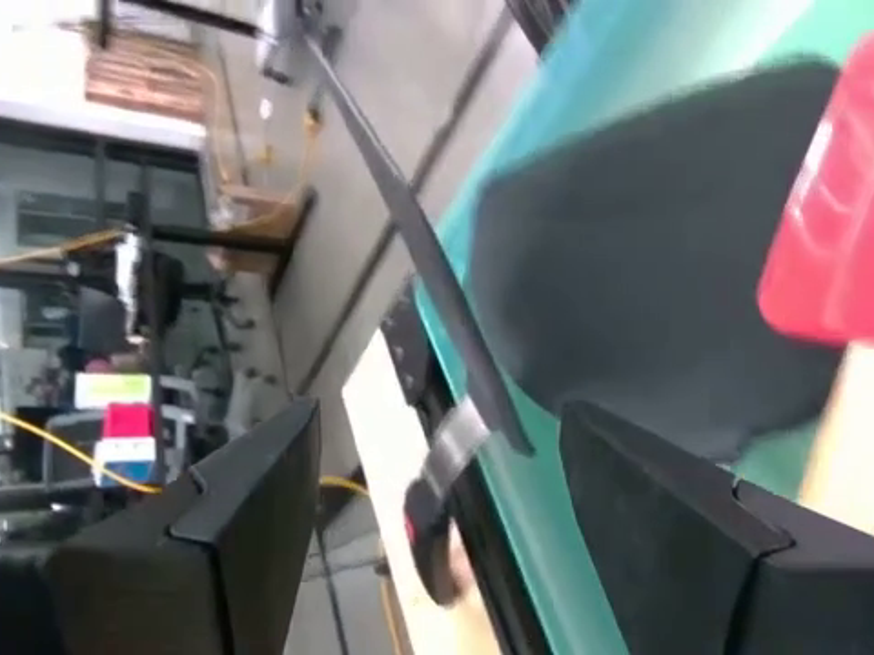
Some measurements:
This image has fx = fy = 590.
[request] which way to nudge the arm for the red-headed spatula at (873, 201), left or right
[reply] That's right.
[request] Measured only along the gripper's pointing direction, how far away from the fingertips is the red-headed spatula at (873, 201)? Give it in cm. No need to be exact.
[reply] It's 4 centimetres.
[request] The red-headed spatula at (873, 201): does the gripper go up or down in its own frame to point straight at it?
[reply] It's up in the gripper's frame.
